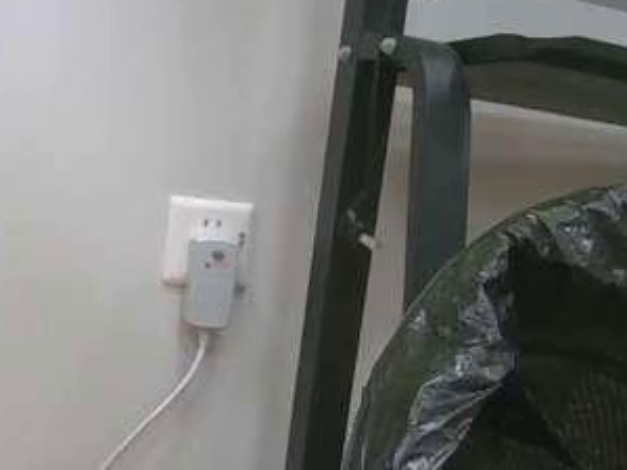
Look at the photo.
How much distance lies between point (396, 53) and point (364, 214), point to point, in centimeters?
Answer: About 12.7 centimeters
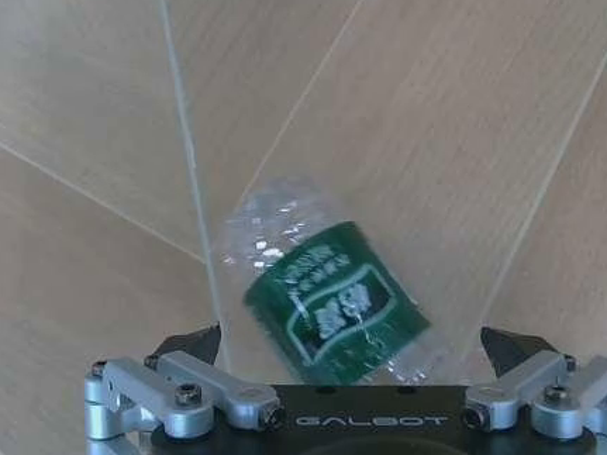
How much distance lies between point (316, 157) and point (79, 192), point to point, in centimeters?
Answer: About 15.3 centimeters
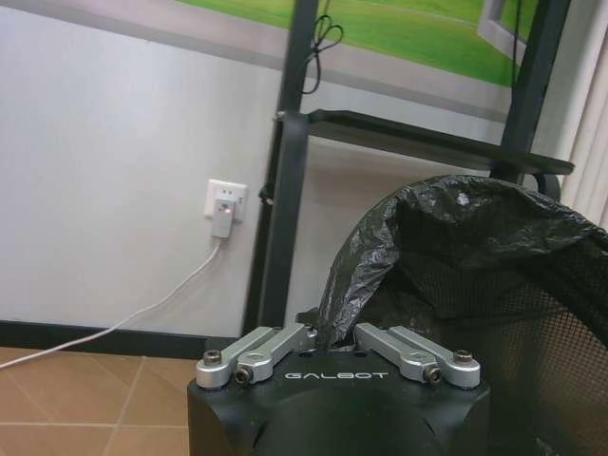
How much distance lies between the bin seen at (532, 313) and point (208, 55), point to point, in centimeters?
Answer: About 75.6 centimeters
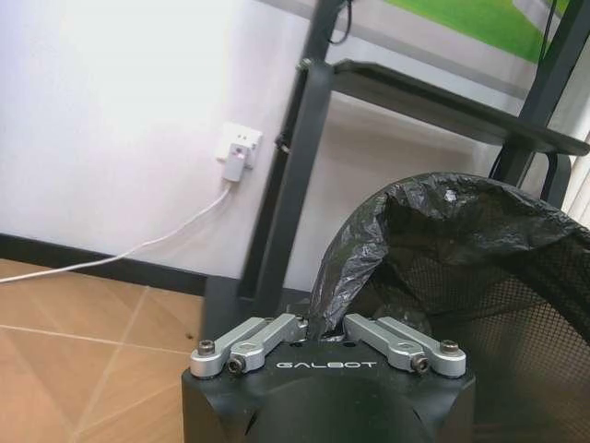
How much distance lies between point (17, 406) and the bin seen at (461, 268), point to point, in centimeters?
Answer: About 60.7 centimeters
